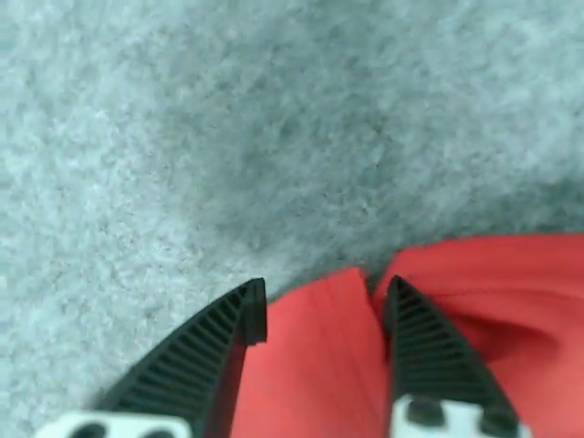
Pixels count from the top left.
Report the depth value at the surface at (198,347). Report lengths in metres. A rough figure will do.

0.10 m

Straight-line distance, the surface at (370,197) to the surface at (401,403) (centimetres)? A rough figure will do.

7 cm

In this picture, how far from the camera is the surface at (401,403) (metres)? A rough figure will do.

0.08 m

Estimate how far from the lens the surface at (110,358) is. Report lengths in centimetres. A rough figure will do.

15 cm

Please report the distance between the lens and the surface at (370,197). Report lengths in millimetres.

133 mm

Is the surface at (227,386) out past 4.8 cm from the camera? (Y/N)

Y

